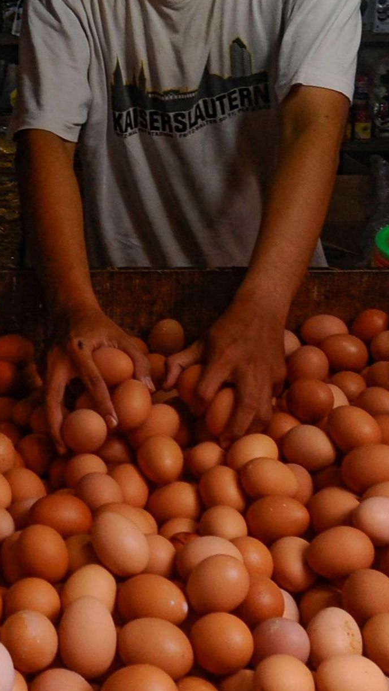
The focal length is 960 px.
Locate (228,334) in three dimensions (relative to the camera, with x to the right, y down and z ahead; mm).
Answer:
(49, -16, 1396)

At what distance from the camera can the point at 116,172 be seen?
1939mm

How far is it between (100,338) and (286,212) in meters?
0.37

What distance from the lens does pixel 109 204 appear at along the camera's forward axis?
197 cm

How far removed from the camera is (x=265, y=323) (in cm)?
141

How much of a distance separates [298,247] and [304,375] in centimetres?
20

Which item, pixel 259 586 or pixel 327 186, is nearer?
pixel 259 586

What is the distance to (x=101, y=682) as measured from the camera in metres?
1.09

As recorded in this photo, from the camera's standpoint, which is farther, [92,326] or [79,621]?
[92,326]

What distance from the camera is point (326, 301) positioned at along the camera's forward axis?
168 centimetres

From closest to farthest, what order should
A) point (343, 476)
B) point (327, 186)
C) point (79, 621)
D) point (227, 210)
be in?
point (79, 621), point (343, 476), point (327, 186), point (227, 210)

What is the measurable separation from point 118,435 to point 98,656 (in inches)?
16.2

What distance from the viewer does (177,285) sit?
1.62m

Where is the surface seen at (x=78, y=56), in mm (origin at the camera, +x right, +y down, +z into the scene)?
(-214, -531, 1721)

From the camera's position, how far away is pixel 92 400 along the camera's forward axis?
54.8 inches

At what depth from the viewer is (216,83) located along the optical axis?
1769 millimetres

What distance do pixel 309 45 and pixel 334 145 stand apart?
174mm

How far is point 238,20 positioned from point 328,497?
898 millimetres

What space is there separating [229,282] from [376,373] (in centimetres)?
28

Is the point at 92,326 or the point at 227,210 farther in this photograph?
the point at 227,210

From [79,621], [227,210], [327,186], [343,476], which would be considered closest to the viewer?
[79,621]

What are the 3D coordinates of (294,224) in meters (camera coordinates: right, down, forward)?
(0.16, -0.19, 1.52)

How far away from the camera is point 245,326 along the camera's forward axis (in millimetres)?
1402
